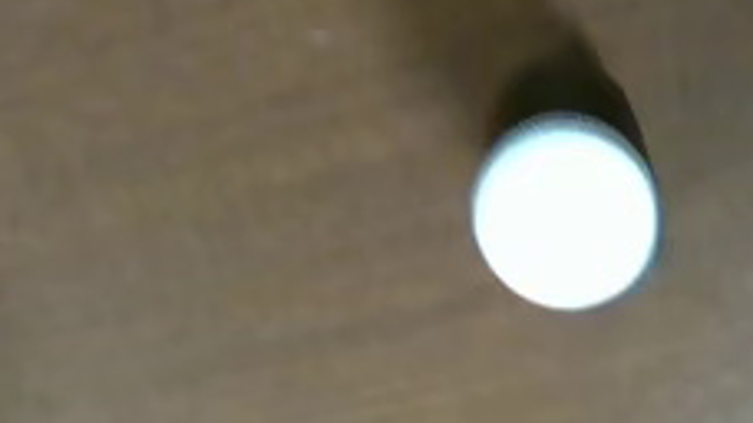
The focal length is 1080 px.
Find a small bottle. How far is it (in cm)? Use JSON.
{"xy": [566, 190], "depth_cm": 17.0}
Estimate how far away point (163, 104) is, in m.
0.300
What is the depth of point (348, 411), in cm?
30.1
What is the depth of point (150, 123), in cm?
30.1
